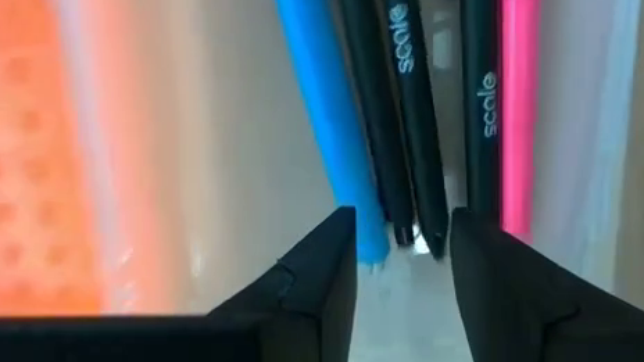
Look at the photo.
fingertip move to the blue pen at pixel <318, 81> ... left: 2.4 cm, up: 3.1 cm and forward: 2.9 cm
in-plane offset from the gripper axis to the pink pen at pixel <519, 65> ... right: 3.2 cm and up: 3.6 cm
the pink pen at pixel <519, 65> camera range ... 12.5 cm
